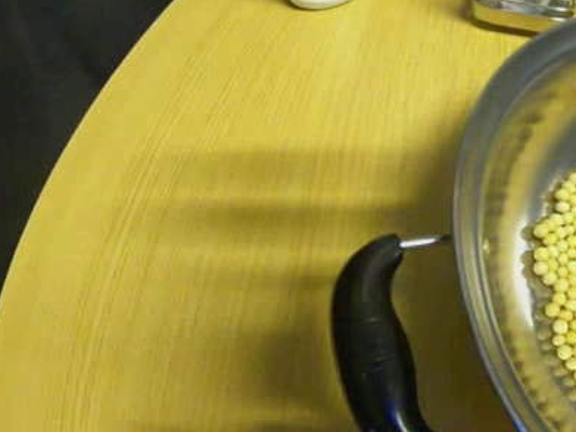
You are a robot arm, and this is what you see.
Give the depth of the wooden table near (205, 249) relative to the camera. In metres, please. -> 0.240 m
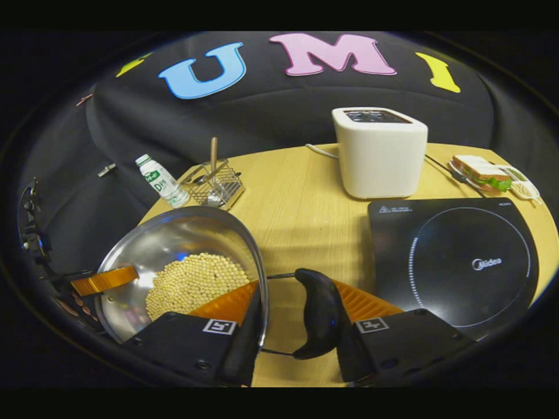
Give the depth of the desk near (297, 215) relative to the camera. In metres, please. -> 0.300 m
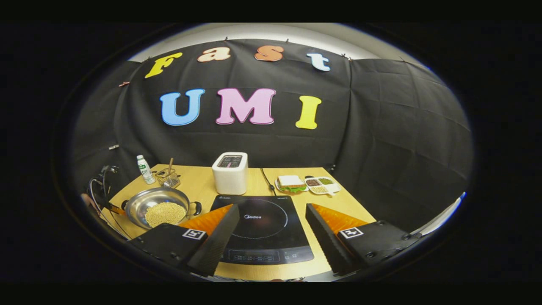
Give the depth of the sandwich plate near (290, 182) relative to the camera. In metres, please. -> 0.524 m
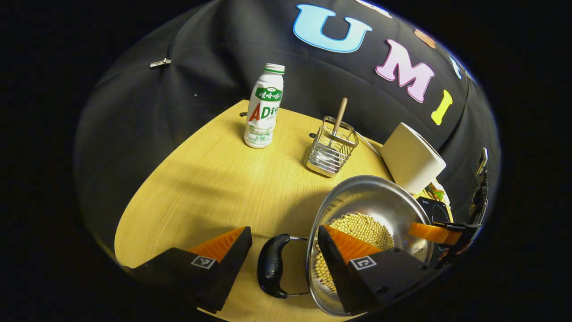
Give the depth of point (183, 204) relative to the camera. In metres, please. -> 0.156 m
